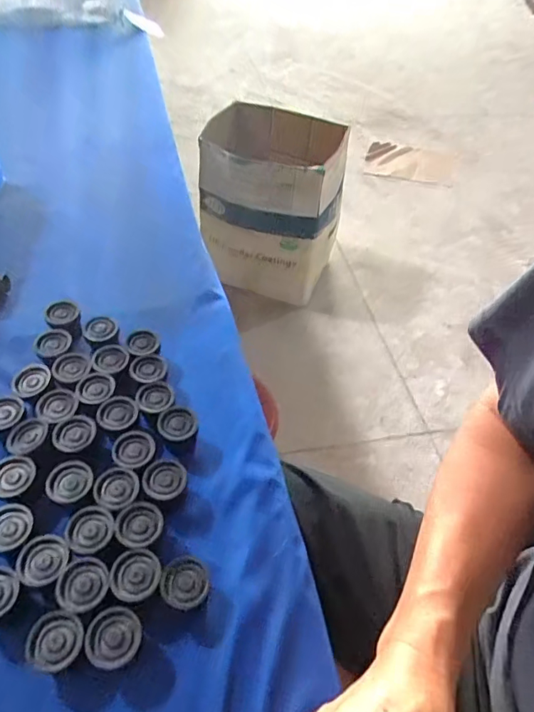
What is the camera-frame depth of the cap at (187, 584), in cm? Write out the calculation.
Edges: (184, 556), (184, 612)
True size across the view ≈ 4.1 cm
Size in pixels = 612 − 556 = 56 px
Focal length ≈ 490 px
Distance = focal length × true size ÷ size in pixels = 490 × 4.1 ÷ 56 = 35.9 cm
